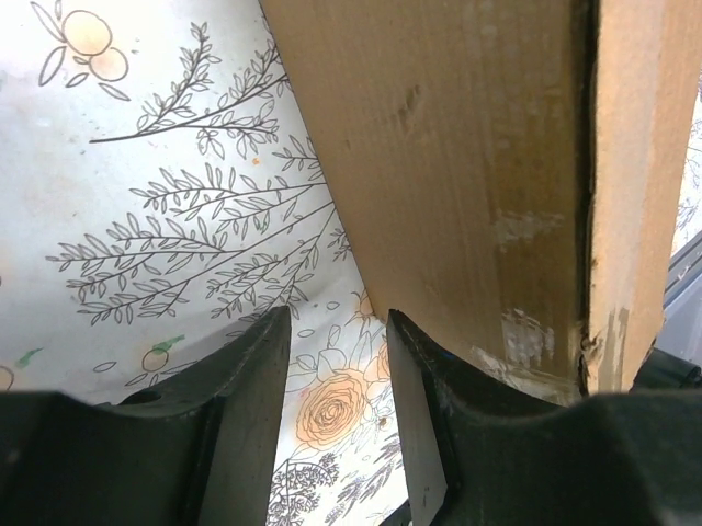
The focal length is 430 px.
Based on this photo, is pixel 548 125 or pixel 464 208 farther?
pixel 464 208

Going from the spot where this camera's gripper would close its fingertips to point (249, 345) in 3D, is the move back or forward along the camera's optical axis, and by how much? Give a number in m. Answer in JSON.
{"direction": "back", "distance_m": 0.044}

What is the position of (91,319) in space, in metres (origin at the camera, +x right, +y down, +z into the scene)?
(-0.073, 0.015, 0.123)

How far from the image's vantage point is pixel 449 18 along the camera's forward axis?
0.252ft

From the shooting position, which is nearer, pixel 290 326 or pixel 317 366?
pixel 290 326

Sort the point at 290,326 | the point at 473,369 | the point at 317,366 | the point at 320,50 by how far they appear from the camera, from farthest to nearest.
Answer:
the point at 317,366 → the point at 290,326 → the point at 320,50 → the point at 473,369

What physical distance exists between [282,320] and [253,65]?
0.252ft

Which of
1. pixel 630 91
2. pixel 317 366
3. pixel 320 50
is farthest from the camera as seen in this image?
pixel 317 366

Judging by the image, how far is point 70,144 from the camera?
0.107 metres

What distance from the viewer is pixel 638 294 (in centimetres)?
10.9

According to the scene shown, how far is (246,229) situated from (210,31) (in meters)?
0.059

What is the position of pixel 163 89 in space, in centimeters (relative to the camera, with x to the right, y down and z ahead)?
(-4.8, -4.8, 11.5)

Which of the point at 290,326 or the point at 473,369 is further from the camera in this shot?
the point at 290,326

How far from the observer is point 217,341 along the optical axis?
0.492 ft

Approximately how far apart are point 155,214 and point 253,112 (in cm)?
4.3

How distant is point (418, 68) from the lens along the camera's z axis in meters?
0.090

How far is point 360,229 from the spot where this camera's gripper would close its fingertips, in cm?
3.3

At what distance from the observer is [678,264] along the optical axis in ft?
1.439

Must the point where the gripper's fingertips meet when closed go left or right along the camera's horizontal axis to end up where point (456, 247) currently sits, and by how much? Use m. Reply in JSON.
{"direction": "right", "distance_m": 0.031}

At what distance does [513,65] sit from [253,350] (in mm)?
79

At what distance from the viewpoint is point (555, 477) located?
3.9cm

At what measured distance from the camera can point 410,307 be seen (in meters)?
0.158

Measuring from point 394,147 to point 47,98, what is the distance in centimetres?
8.5

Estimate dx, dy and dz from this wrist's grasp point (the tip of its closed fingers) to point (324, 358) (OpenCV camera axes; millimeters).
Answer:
(-6, 21, 33)

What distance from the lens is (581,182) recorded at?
0.073 meters

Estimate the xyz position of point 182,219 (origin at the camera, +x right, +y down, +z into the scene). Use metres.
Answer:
(-0.048, -0.014, 0.130)
